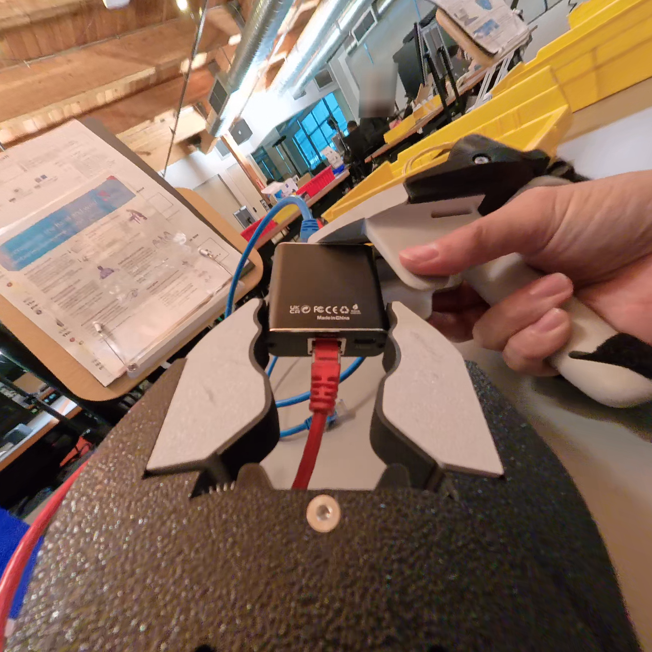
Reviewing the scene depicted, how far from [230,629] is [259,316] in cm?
9.0

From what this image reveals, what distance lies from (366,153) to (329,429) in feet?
13.06

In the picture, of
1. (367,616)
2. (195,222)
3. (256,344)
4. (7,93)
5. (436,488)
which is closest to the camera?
(367,616)

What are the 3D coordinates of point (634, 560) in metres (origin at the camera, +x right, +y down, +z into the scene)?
(0.110, 0.083, 0.097)

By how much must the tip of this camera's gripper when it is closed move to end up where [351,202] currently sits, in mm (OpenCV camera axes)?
(40, -180, 279)

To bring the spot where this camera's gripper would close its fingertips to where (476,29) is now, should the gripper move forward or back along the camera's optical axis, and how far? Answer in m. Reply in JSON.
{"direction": "forward", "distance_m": 0.674}

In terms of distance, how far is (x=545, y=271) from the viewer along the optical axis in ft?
0.41

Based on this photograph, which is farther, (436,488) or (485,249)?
(485,249)

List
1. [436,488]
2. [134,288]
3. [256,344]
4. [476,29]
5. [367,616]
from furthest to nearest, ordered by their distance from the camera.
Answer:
[476,29], [134,288], [256,344], [436,488], [367,616]

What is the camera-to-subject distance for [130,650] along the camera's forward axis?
0.117ft

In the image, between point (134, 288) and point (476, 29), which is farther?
point (476, 29)

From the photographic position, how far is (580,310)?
0.12 metres

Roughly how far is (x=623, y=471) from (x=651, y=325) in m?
0.06

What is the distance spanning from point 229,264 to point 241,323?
404 millimetres

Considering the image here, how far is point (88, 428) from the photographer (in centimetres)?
132.0

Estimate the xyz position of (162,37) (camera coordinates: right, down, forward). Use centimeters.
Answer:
(-216.9, -383.2, 362.9)

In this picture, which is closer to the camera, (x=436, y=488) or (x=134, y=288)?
(x=436, y=488)

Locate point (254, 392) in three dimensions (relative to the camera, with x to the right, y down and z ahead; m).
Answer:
(-0.020, 0.019, 0.077)

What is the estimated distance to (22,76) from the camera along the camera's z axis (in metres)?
2.94

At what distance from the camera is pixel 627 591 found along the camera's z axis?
0.09m

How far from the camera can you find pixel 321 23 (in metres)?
4.94

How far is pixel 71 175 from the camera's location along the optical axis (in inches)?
18.34

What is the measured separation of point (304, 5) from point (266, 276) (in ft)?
19.21

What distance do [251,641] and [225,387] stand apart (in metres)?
0.05

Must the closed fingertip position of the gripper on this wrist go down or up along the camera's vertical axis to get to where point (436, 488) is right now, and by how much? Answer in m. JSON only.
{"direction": "down", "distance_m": 0.049}

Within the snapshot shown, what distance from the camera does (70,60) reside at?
3142mm

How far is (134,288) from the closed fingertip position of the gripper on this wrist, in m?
0.42
